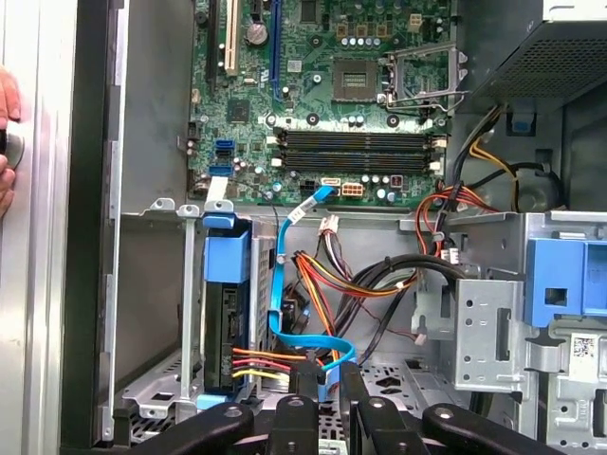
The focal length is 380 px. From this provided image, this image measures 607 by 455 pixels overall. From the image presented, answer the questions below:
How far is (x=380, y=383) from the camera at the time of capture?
1.029ft

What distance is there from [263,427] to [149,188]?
239 millimetres

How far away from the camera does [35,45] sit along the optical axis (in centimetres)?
39.4

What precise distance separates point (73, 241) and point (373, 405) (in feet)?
0.602

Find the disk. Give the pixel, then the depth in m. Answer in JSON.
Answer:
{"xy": [226, 313], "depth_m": 0.221}

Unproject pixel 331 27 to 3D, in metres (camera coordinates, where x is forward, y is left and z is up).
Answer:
(0.352, -0.026, 0.194)

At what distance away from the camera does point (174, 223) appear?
13.50 inches

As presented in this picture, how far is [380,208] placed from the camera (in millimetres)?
355

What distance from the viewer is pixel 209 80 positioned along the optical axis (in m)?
0.353

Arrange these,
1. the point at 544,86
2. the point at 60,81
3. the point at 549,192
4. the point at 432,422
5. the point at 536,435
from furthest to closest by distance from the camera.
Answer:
the point at 60,81 > the point at 549,192 > the point at 544,86 > the point at 536,435 > the point at 432,422

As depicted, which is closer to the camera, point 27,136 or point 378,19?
point 378,19

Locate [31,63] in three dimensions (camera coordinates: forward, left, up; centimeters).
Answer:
(39.4, 28.9, 18.0)

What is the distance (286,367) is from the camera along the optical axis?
0.694 ft

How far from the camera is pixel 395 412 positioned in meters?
0.105

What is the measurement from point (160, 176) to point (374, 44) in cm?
22.8

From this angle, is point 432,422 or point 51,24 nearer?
point 432,422

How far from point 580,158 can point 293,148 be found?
0.248 m

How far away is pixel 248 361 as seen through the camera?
0.216 meters
